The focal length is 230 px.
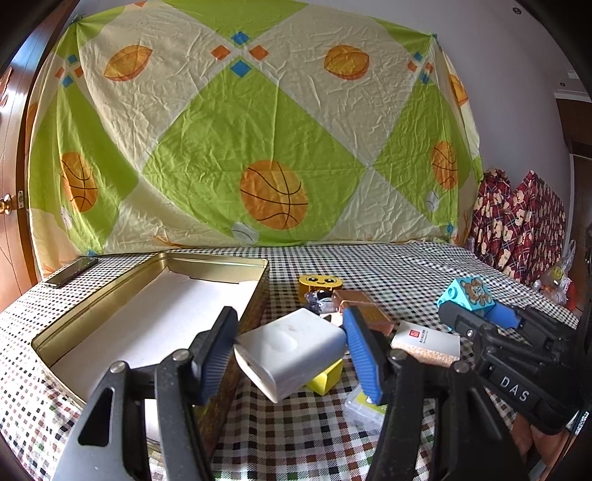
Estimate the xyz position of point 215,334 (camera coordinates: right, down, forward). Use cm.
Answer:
(-3.2, 3.5, 9.0)

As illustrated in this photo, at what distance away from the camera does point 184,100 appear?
1.221 feet

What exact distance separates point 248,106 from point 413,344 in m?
0.512

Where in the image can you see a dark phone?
(72, 272)

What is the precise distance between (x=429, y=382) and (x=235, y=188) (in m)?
0.476

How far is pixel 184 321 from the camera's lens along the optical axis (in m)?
0.246

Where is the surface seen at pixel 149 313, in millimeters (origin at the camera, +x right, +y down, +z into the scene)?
(-182, 79, 247)

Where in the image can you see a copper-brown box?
(365, 313)

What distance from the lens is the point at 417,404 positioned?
0.049 metres

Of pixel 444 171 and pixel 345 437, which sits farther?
pixel 444 171

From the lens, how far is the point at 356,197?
20.99 inches

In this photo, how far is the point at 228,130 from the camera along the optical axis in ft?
1.375

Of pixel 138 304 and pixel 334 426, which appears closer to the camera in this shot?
pixel 334 426

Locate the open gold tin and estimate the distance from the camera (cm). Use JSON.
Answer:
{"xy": [155, 266], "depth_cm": 33.1}

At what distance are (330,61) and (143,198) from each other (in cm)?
56.7

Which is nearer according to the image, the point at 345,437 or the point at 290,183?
the point at 345,437

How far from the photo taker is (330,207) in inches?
20.76

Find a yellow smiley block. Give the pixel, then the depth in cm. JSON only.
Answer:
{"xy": [320, 283], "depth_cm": 31.0}

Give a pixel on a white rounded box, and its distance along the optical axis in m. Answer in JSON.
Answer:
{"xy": [289, 352], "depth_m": 0.096}

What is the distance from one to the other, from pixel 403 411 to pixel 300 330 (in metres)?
0.068

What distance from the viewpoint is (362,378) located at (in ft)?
0.262

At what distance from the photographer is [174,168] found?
423 millimetres

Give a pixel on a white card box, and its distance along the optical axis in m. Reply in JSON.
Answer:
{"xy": [426, 342], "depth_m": 0.184}
